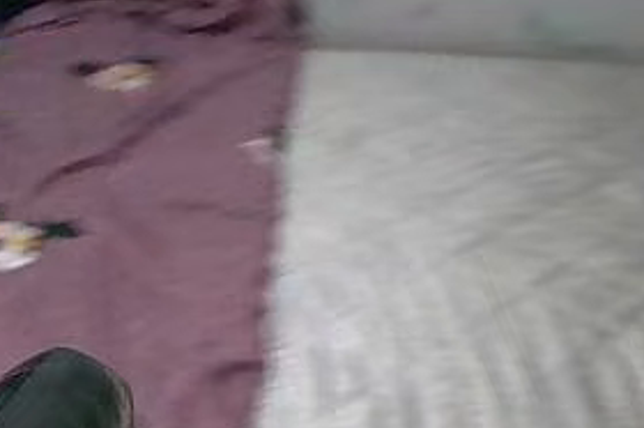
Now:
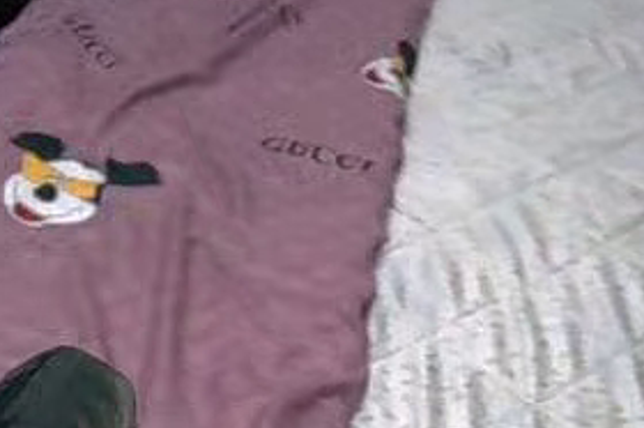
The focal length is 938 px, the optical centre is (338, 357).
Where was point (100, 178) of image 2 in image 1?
[32, 234]
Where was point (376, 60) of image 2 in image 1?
[252, 141]
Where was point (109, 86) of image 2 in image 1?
[29, 168]
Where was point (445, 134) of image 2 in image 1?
[313, 194]
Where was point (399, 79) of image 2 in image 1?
[272, 155]
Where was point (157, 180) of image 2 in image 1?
[83, 234]
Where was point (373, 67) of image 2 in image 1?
[251, 146]
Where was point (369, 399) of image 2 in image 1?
[271, 376]
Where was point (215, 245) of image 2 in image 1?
[137, 276]
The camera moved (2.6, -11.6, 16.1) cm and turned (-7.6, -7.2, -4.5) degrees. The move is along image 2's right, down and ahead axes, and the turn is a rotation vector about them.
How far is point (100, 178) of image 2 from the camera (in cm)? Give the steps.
In image 1: (32, 234)
Lens distortion: small
Without the rotation = (32, 234) rotated by (7.6, 7.2, 4.5) degrees = (167, 91)
Disparity in y = 91 - 178 = -87 px
Pixels from centre = 91 - 357 = -266 px
Depth = (focal length · move down - pixels from centre · move ahead) / disparity = (938 · (-11.6) - (-266) · 16.1) / (-87) = (-10880.8 - (-4282.6)) / (-87) = -6598.2 / (-87) = 75.8 cm
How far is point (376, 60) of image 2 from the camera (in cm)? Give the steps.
In image 1: (252, 141)
Lens distortion: small
Without the rotation = (252, 141) rotated by (7.6, 7.2, 4.5) degrees = (392, 4)
Disparity in y = 4 - 60 = -56 px
Pixels from centre = 4 - 357 = -353 px
Depth = (focal length · move down - pixels from centre · move ahead) / disparity = (938 · (-11.6) - (-353) · 16.1) / (-56) = (-10880.8 - (-5683.3)) / (-56) = -5197.5 / (-56) = 92.8 cm
